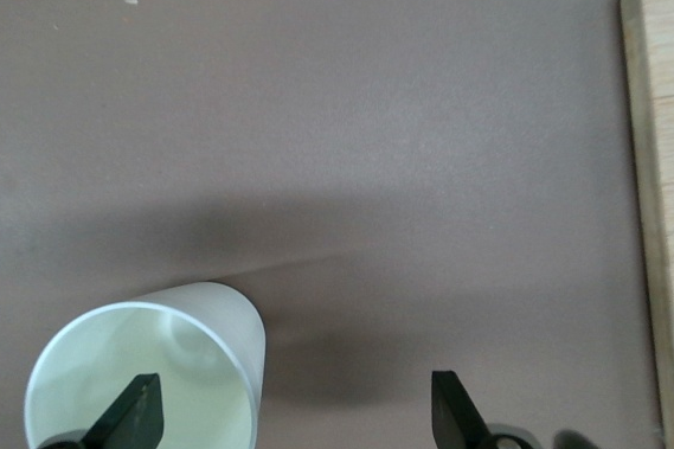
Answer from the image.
Prompt: How far is the wooden cutting board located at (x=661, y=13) displaced vertically from the end effector's aim, in the end effector frame?
Response: Up: 14.1 centimetres.

Prompt: The white cup: lateral and vertical shift needed to align the TCP?
Response: Left: 7.4 centimetres / up: 0.5 centimetres.

Prompt: Along the tool's pointing axis, how far past the tip is the white cup?
Response: About 1.6 centimetres.

Prompt: What's the approach distance from the fingertips to the wooden cutting board?
Response: About 4.9 centimetres.

Prompt: Relative to the gripper, how far over to the left or right is the wooden cutting board?
Response: Right: 15.7 centimetres.

